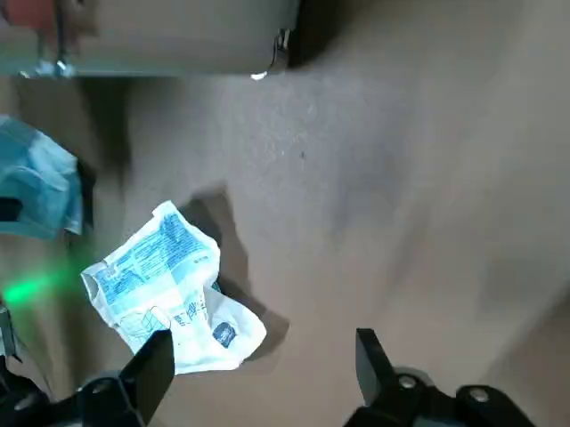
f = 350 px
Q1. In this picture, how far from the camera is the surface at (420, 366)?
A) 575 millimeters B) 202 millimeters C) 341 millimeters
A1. B)

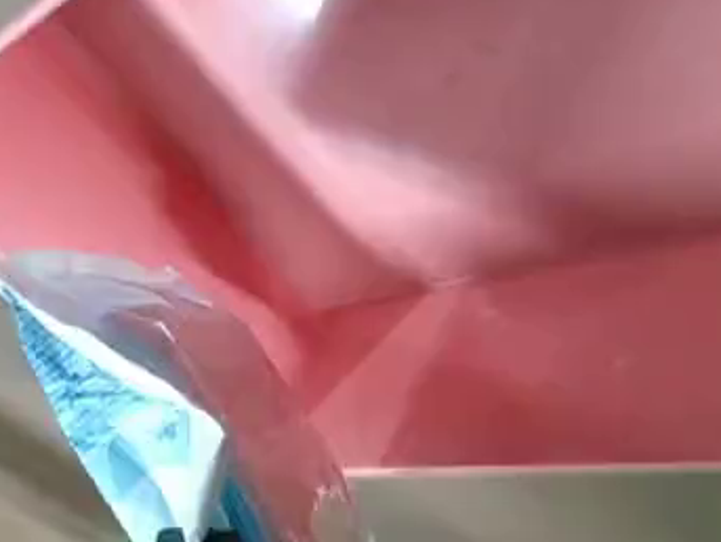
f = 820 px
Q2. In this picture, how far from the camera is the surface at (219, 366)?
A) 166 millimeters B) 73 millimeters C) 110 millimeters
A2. A)

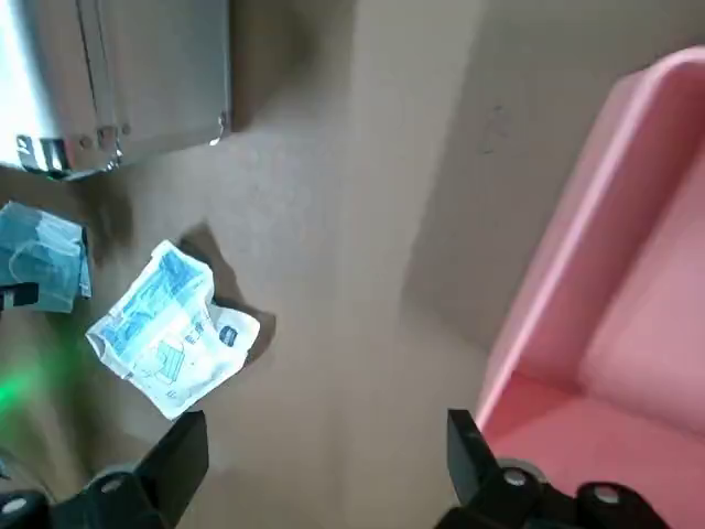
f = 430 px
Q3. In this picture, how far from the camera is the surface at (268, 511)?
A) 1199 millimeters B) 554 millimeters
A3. B)

